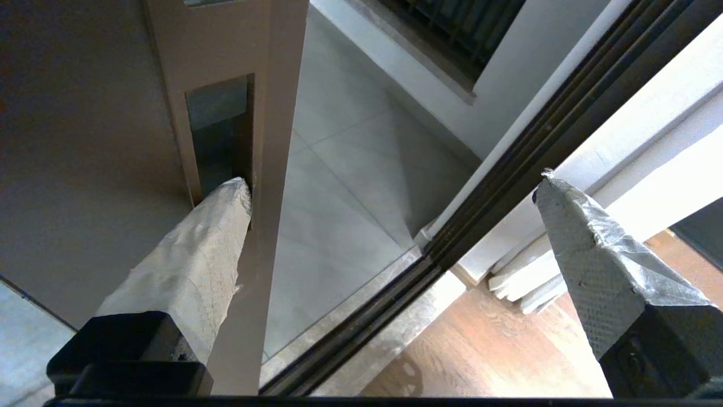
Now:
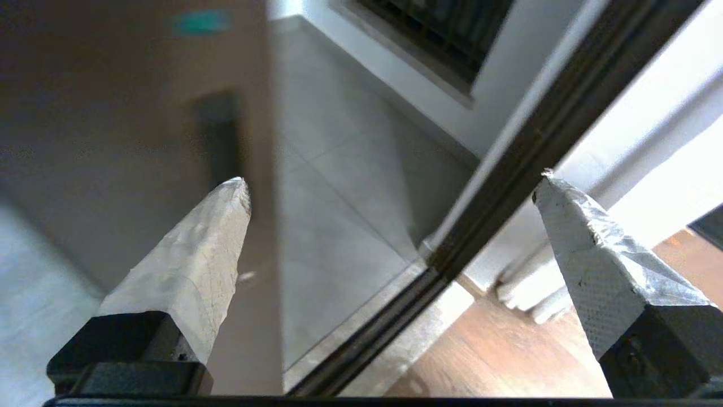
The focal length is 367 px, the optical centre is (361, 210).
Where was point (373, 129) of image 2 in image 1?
[373, 119]
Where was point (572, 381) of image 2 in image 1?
[554, 369]
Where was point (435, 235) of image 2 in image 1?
[433, 225]
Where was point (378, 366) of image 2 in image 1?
[373, 347]
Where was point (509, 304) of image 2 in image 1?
[499, 294]
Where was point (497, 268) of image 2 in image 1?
[491, 260]
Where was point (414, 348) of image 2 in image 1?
[408, 332]
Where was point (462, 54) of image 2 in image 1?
[467, 51]
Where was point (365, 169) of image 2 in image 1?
[365, 157]
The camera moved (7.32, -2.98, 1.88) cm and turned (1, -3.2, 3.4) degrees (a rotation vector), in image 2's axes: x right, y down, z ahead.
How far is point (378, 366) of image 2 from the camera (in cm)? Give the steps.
Same point in image 1: (373, 347)
Lens distortion: small
Corrected for the turn = (373, 347) rotated by (-1, 3.2, -3.4) degrees = (402, 353)
Disparity in x = 402 - 378 = 24 px
Pixels from centre = 402 - 361 = 41 px
Depth = (focal length * move right - pixels from centre * move ahead) / disparity = (367 * 7.32 - 41 * 1.88) / 24 = (2686.44 - 77.08) / 24 = 2609.36 / 24 = 108.7 cm
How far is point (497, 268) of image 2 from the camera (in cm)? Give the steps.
Same point in image 1: (491, 260)
Lens distortion: small
Corrected for the turn = (491, 260) rotated by (-1, 3.2, -3.4) degrees = (518, 259)
Disparity in x = 518 - 497 = 21 px
Pixels from centre = 518 - 361 = 157 px
Depth = (focal length * move right - pixels from centre * move ahead) / disparity = (367 * 7.32 - 157 * 1.88) / 21 = (2686.44 - 295.16) / 21 = 2391.28 / 21 = 113.9 cm
